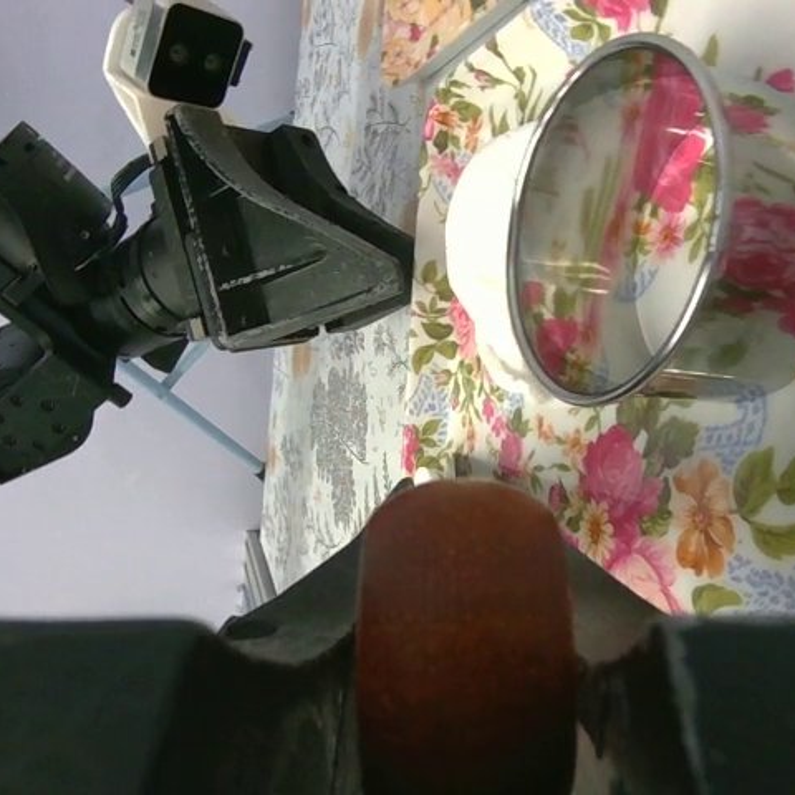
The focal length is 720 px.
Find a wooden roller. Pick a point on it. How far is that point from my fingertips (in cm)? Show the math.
Where the fingertips would meet: pixel (461, 494), depth: about 14.9 cm
Wooden roller: pixel (466, 645), depth: about 7.3 cm
Ahead = object depth - fingertip depth = 7.3 - 14.9 = -7.6 cm
Right of the fingertips: about 0.1 cm
Down from the fingertips: about 0.6 cm
Straight-line distance = sqrt(ahead^2 + right^2 + down^2) = sqrt((-7.6)^2 + 0.1^2 + 0.6^2) = 7.6 cm
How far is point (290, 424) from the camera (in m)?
0.63
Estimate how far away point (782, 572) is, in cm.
13.7
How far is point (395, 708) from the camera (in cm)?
7.0
